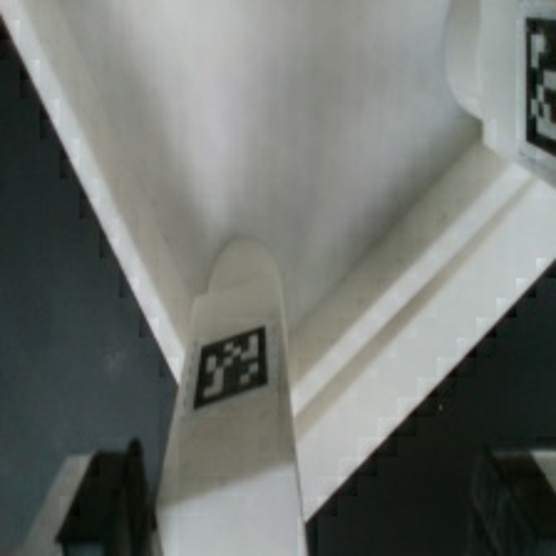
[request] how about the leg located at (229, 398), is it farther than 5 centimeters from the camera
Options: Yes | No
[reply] Yes
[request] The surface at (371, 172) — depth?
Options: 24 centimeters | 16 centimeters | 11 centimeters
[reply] 16 centimeters
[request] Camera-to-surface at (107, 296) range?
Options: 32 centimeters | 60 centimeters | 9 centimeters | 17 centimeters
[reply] 17 centimeters
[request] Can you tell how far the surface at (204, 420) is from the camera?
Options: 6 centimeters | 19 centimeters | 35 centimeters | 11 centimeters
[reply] 11 centimeters
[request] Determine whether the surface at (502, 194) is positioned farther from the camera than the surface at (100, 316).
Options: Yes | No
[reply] No
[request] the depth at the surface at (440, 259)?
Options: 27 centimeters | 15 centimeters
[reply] 15 centimeters
